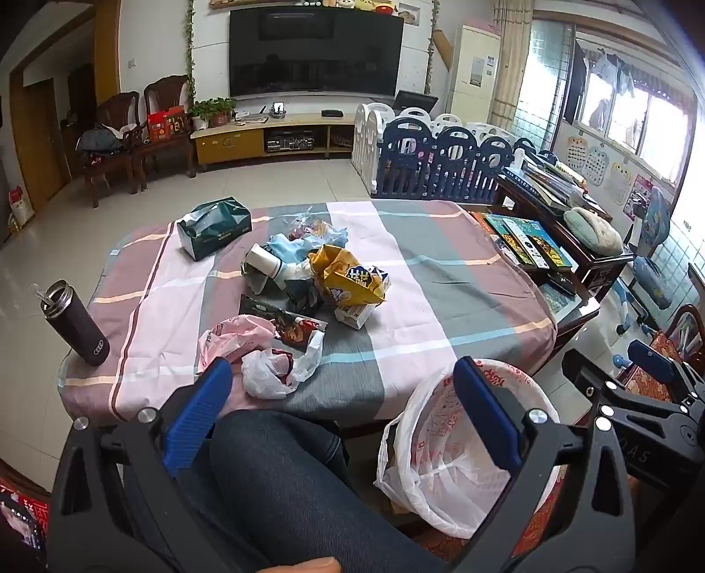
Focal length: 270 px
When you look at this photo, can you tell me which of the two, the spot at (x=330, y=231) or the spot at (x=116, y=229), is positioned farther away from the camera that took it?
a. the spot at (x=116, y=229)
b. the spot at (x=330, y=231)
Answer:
a
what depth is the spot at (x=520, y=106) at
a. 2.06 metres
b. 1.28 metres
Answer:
a
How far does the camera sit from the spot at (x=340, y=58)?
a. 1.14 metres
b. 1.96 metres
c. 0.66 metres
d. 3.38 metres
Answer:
b
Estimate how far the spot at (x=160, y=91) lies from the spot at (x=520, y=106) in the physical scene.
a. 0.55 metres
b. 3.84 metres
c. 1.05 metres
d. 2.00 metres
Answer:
b
